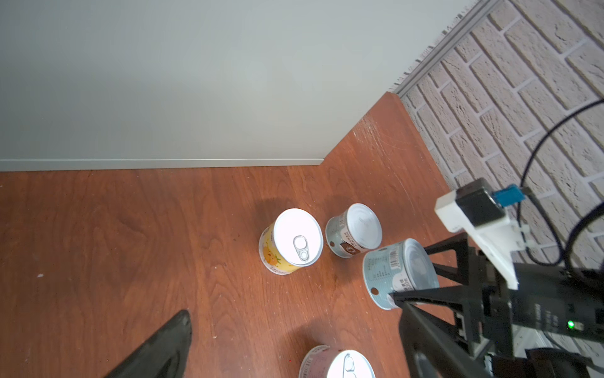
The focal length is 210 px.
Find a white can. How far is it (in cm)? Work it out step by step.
Location: (355, 229)
Edge pixels: (346, 210), (360, 252)
Size in the image = √((360 - 346)² + (252 - 210)²) = 44 px
Physical size ≈ 6.8 cm
Distance = focal length · physical size / size in the image = 210 · 6.8 / 44 = 32.5 cm
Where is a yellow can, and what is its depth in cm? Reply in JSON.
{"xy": [291, 240], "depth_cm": 28.3}
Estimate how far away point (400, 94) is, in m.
0.84
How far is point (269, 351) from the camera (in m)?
0.27
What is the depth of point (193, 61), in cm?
18.7
